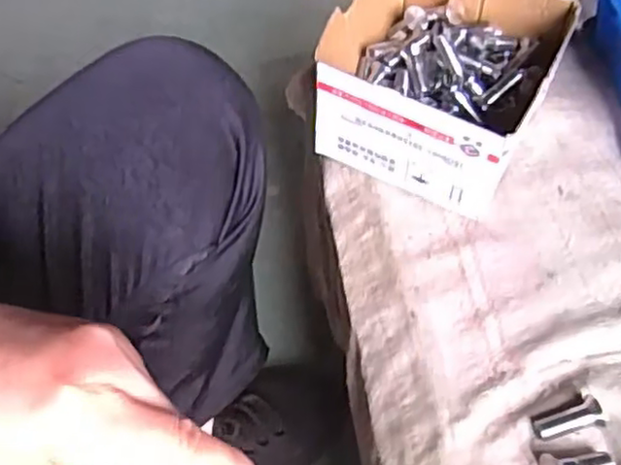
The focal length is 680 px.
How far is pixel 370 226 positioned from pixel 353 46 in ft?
0.449

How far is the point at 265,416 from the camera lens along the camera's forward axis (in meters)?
0.616

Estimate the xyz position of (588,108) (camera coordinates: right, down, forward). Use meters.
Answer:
(0.213, -0.095, 0.519)

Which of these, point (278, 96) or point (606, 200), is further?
point (278, 96)

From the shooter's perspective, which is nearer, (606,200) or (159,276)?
(159,276)

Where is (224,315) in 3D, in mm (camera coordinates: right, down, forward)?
(-59, 56, 467)

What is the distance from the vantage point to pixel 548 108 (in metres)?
0.517

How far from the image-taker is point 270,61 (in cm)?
102.8

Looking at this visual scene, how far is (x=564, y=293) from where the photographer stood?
0.421m

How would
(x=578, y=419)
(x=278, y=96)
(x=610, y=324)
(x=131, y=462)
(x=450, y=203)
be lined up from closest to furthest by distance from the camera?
(x=131, y=462), (x=578, y=419), (x=610, y=324), (x=450, y=203), (x=278, y=96)

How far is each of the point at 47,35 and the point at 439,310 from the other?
877mm

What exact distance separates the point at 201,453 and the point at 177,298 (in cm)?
20.9

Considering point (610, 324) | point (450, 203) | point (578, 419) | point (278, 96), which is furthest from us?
point (278, 96)

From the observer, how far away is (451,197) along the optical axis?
447 mm

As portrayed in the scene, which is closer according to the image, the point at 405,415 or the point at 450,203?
the point at 405,415

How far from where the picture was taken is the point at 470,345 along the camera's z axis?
404mm

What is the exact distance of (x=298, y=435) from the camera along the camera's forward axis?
643mm

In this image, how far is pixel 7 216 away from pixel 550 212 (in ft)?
1.119

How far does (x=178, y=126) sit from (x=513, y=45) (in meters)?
0.259

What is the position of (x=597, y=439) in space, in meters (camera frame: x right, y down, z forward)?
(0.153, 0.110, 0.366)

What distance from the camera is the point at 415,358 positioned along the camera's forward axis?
0.396m

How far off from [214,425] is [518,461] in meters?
0.295

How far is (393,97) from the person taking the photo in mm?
410
